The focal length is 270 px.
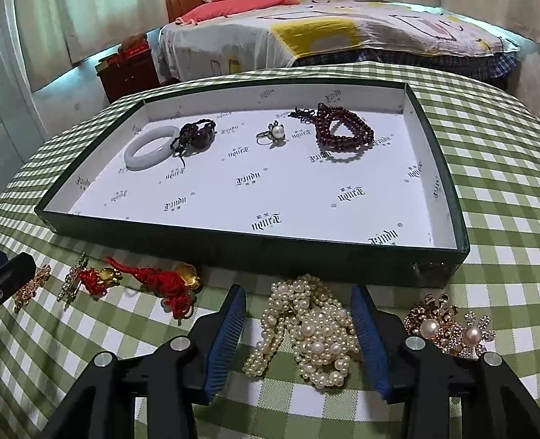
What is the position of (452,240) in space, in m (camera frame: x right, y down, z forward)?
(0.089, 0.010, 0.111)

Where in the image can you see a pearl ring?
(273,134)

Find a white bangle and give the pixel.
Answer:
(152, 148)

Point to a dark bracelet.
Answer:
(195, 136)

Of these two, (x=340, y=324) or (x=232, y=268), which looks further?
(x=232, y=268)

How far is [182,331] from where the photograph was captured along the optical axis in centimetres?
13.0

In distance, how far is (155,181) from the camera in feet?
0.737

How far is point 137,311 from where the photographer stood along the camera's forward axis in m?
0.141

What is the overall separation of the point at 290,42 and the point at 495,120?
1.372ft

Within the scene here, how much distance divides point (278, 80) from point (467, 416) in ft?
0.988

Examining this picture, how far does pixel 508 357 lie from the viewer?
82 mm

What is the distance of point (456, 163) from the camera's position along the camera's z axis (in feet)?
0.604

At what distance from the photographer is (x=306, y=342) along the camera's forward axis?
0.108m

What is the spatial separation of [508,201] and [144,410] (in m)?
0.275

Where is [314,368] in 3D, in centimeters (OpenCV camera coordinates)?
(1.8, 6.5, 10.4)

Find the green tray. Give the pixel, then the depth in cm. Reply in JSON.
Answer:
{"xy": [254, 249], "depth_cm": 12.6}

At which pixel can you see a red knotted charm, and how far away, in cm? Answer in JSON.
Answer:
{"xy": [158, 282], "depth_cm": 14.2}

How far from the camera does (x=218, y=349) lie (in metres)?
0.078

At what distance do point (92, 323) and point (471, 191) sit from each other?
28.2 centimetres

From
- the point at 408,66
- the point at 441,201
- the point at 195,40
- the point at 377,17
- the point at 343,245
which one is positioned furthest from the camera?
the point at 195,40

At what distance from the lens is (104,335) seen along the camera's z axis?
13.2 cm
